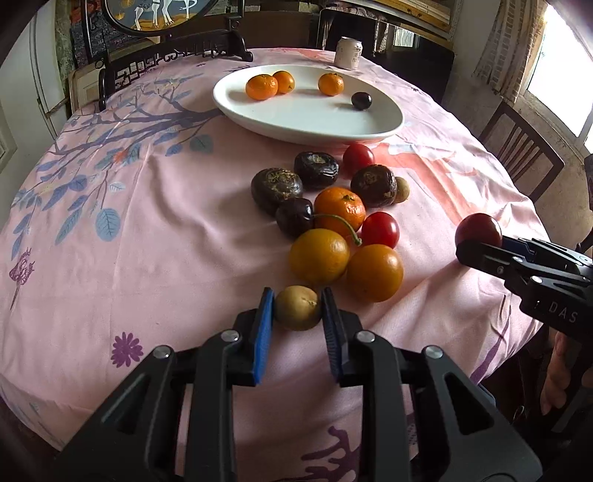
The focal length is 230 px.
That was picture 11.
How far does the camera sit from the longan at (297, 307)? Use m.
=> 0.108 m.
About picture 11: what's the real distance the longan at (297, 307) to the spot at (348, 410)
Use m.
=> 0.067 m.
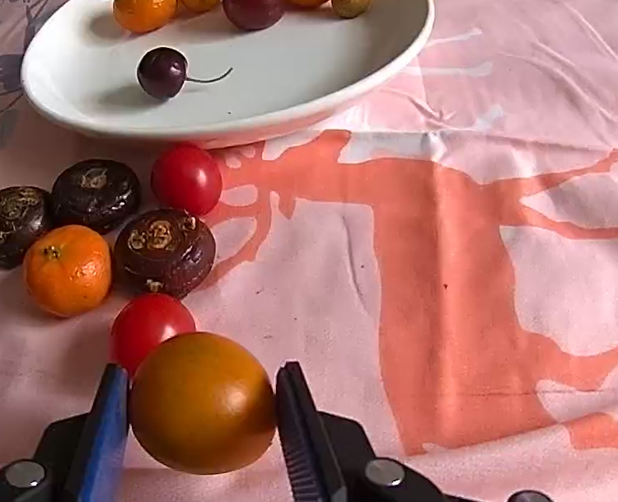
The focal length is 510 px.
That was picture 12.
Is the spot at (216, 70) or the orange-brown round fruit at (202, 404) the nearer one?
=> The orange-brown round fruit at (202, 404).
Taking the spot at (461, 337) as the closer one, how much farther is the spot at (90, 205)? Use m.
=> 0.028 m.
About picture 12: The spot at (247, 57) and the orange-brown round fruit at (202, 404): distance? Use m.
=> 0.235 m.
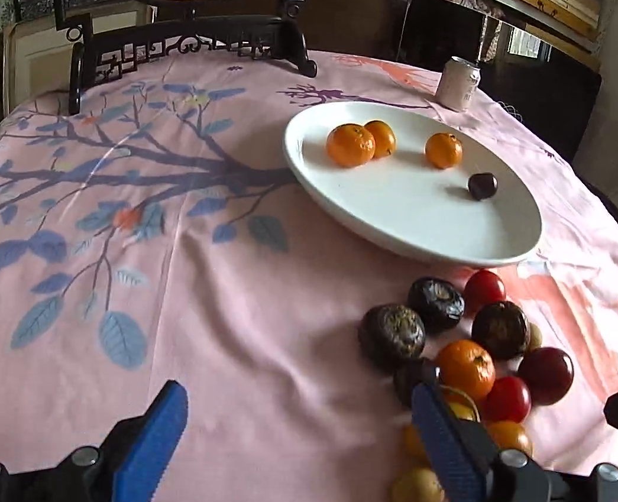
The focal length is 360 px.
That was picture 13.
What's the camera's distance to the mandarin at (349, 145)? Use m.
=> 0.318 m.
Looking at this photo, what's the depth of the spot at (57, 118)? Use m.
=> 0.383 m.
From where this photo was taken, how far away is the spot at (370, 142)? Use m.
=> 0.325 m.
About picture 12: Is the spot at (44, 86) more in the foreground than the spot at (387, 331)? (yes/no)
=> No.
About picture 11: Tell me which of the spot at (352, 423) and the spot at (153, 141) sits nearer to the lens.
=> The spot at (352, 423).
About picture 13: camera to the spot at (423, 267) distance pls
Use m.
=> 0.265 m.
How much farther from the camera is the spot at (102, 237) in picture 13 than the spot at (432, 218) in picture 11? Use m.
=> 0.044 m.
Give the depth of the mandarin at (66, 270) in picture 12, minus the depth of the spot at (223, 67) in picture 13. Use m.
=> -0.369 m.
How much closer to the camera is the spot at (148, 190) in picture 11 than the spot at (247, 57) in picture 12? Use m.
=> 0.113 m.
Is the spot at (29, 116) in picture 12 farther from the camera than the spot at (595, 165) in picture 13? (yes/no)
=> No.
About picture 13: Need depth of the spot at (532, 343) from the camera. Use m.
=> 0.208 m.
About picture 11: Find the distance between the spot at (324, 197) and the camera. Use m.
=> 0.156 m.
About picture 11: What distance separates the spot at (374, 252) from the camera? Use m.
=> 0.130 m.
